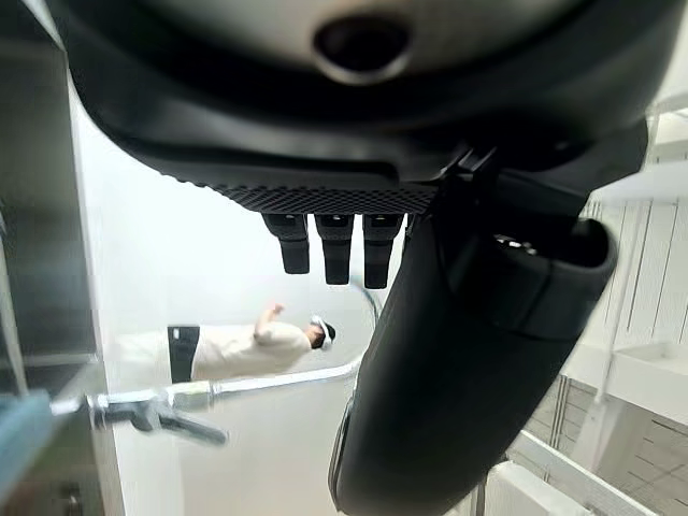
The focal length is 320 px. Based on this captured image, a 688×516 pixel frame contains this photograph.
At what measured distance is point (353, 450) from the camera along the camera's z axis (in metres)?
0.085

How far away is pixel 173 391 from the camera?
1.380 ft

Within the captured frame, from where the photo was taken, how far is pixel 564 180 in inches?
2.15

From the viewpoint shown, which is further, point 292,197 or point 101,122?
point 292,197

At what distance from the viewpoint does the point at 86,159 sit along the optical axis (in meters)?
0.395

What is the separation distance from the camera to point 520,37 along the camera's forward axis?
0.040m

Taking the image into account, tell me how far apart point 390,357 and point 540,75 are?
0.054 m

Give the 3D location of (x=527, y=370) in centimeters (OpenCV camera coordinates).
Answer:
(3.2, 1.8, 6.0)

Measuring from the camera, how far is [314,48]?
44mm

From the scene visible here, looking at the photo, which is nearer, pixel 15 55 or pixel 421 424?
pixel 421 424

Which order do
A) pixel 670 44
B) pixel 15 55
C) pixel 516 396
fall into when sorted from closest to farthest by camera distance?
pixel 670 44
pixel 516 396
pixel 15 55

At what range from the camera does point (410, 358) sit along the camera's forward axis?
6.6 centimetres

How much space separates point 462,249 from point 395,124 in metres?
0.023

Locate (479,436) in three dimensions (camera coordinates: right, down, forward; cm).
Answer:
(2.6, 3.6, 7.0)

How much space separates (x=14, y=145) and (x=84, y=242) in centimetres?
11.9

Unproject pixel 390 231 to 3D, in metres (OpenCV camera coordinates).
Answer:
(0.014, -0.017, 0.136)

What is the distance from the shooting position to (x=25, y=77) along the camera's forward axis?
32.5 centimetres

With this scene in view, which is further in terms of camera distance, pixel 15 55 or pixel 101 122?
pixel 15 55

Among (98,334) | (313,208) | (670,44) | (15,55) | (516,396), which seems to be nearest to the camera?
(670,44)

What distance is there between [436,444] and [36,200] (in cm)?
48.6

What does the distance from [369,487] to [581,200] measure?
8.2 cm

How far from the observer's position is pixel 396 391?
70 millimetres
